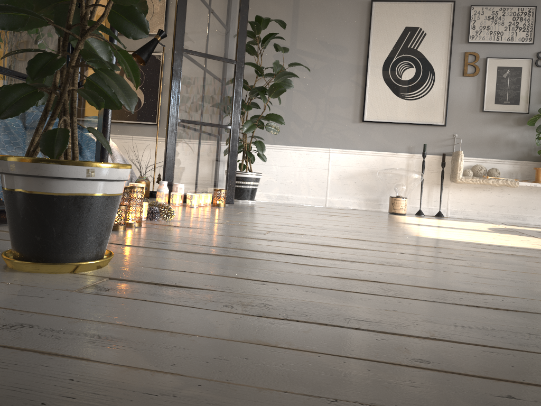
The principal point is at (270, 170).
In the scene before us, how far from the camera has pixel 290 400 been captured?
0.62 meters

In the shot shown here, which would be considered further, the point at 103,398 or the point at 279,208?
the point at 279,208

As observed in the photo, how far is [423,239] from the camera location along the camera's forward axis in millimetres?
2557

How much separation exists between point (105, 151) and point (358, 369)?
144 cm

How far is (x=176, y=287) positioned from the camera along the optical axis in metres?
1.17

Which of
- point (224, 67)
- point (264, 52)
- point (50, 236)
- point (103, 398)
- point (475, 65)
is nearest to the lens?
point (103, 398)

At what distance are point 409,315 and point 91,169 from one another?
33.7 inches

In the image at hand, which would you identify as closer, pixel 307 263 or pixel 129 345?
pixel 129 345

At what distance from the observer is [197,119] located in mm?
3785

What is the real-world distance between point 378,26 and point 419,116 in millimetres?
994

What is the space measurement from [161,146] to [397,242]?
11.2 feet

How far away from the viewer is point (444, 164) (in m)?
4.49

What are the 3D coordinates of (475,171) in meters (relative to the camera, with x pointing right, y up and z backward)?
(1.94, 0.00, -4.42)

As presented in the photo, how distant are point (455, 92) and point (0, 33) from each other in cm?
398

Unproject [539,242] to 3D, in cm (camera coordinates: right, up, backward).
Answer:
(165, -44, -288)

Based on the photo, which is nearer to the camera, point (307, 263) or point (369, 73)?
point (307, 263)

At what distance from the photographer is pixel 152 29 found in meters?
5.15

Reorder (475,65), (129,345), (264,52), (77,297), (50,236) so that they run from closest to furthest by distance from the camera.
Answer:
(129,345) → (77,297) → (50,236) → (475,65) → (264,52)

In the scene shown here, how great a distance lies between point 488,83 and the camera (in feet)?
14.8

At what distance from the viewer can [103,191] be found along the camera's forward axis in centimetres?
126

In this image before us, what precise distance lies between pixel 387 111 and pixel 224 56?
1.78 m

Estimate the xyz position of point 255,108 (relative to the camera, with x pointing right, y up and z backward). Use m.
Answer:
(-0.15, 0.64, -4.73)

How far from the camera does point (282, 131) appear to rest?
4895mm
